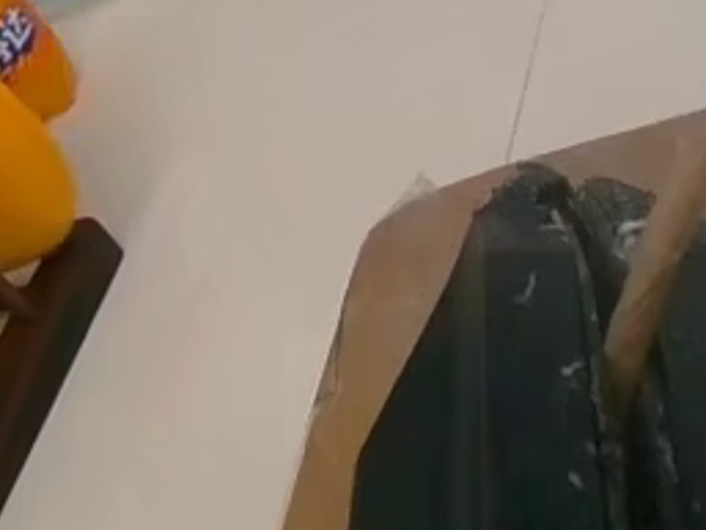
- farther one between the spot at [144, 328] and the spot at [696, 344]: the spot at [144, 328]
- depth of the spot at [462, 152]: 0.42m
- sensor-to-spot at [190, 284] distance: 0.44m
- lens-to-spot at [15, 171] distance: 0.40m
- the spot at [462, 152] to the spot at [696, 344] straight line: 0.36m
